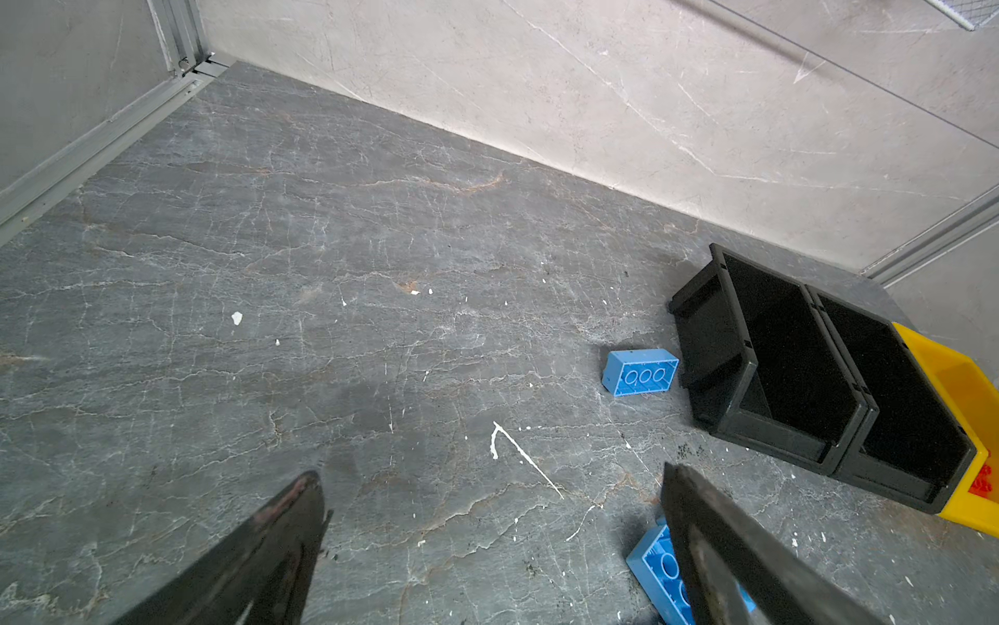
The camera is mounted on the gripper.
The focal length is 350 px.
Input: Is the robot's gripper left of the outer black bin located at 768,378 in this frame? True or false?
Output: true
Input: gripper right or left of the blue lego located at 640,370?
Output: left
